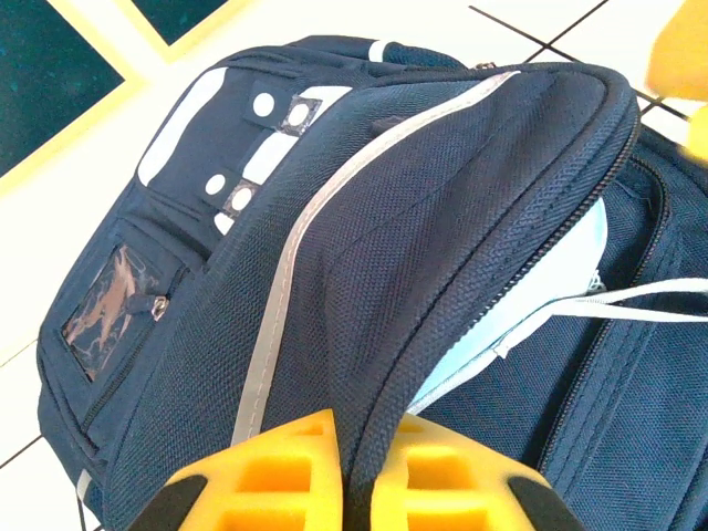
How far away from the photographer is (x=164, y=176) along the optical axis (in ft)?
1.066

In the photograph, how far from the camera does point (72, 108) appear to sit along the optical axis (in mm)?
334

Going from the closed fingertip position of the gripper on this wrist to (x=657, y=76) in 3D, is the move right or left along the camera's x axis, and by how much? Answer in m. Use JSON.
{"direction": "right", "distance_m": 0.072}

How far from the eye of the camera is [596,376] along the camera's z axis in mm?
156

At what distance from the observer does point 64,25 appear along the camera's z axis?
30.0 cm

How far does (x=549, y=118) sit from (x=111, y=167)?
15.03 inches

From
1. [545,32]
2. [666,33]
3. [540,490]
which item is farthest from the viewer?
[545,32]

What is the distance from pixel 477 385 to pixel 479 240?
0.097 m

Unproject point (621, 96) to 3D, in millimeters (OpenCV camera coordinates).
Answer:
(52, -33, 83)

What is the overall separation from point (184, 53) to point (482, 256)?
1.173ft

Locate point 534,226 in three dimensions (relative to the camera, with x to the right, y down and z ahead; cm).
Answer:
(3.1, -0.7, 7.4)

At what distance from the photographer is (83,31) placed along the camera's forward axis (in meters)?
0.306

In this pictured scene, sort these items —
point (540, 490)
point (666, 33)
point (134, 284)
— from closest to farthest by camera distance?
point (540, 490)
point (666, 33)
point (134, 284)

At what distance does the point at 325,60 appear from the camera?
0.913 feet

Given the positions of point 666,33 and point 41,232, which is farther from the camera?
point 41,232

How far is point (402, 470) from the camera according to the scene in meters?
0.066

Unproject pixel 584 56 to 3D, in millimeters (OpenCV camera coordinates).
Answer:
(180, -163, 334)

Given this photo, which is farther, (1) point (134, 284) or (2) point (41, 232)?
(2) point (41, 232)

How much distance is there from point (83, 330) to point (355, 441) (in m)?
0.308

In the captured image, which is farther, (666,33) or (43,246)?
(43,246)

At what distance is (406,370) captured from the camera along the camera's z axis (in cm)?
6.9

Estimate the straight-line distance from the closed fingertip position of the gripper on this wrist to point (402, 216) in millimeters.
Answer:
49

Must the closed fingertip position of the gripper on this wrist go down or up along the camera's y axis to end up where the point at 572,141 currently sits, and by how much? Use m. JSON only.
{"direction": "up", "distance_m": 0.057}

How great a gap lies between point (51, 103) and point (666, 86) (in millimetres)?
383

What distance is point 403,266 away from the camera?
0.313 feet

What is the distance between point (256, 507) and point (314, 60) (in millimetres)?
281

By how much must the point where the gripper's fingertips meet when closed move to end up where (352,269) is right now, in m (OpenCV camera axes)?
(-0.001, -0.034, 0.010)
